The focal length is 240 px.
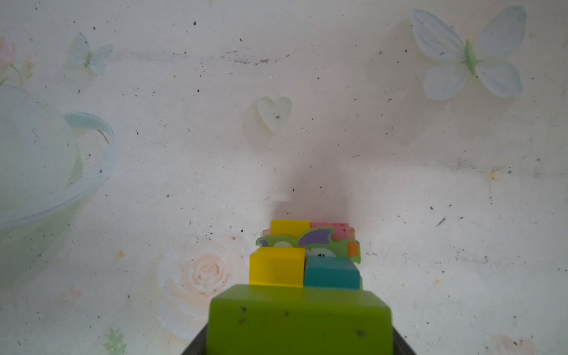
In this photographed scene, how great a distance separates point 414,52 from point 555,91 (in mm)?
129

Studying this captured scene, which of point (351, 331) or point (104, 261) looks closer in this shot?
point (351, 331)

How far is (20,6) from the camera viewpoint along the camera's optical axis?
0.908 feet

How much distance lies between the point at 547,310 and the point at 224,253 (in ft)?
0.964

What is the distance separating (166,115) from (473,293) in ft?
1.073

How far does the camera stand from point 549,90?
8.10 inches

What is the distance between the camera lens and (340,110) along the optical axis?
0.225 m

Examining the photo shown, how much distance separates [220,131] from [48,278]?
0.217 metres

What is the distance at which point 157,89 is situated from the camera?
0.817 ft

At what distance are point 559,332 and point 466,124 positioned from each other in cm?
18.9

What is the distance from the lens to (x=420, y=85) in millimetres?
219

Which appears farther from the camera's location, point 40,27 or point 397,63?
point 40,27

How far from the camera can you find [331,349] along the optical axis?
2.76 inches

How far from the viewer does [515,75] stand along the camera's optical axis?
211 mm

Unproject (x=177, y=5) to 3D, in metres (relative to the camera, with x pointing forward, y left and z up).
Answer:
(0.257, 0.105, 0.159)

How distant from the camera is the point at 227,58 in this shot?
24.4cm

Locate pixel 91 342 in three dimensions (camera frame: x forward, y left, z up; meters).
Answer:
(0.227, 0.185, -0.149)

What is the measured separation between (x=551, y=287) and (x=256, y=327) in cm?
27.3

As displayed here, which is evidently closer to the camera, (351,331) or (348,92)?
(351,331)

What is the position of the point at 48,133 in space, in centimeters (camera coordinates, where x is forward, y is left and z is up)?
(25.7, 23.5, 4.1)

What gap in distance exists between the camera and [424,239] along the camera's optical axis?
203 mm

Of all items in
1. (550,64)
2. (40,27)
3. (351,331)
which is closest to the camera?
(351,331)

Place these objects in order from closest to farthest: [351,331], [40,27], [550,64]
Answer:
1. [351,331]
2. [550,64]
3. [40,27]
